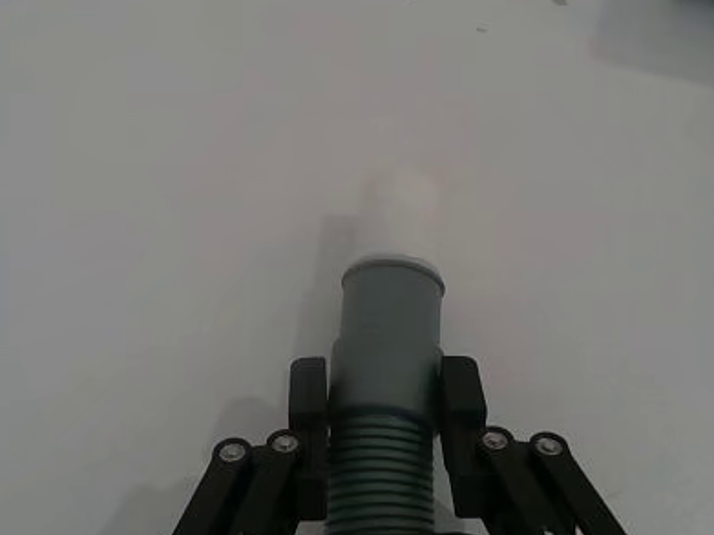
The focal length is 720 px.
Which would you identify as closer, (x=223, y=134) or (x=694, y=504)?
(x=694, y=504)

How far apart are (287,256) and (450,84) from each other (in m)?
0.080

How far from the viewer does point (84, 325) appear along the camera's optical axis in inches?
7.48

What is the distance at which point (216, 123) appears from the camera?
22.7 centimetres

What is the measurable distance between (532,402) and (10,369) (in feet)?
0.435

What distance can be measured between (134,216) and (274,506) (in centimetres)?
11.1

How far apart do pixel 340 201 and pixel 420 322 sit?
0.206 feet

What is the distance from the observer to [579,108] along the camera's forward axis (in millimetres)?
225

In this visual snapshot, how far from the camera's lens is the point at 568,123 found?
8.76 inches

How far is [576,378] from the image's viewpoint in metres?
0.178

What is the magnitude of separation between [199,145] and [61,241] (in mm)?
50

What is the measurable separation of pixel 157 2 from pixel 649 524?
0.226 meters

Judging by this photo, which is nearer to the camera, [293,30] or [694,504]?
[694,504]

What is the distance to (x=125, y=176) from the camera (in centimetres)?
21.6

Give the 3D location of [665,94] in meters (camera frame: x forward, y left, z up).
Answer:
(0.227, -0.097, 0.054)

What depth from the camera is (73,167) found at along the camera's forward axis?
217 mm

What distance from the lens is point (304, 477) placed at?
137 mm

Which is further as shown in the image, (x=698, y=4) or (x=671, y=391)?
(x=698, y=4)

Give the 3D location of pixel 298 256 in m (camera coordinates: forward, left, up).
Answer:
(0.202, 0.016, 0.003)

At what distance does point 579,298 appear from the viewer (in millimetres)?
191

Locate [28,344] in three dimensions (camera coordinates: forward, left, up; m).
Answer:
(0.187, 0.086, -0.020)
